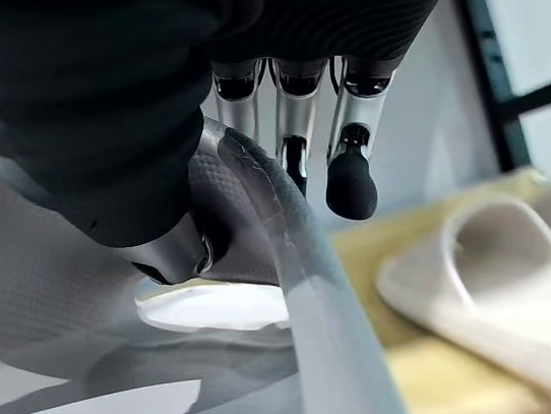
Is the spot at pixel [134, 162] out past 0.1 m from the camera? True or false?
false
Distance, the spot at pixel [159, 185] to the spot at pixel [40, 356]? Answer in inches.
approximately 4.9 in
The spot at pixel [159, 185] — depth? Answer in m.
approximately 0.073 m
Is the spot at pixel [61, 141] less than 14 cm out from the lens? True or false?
true
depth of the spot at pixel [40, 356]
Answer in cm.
approximately 14.0 cm
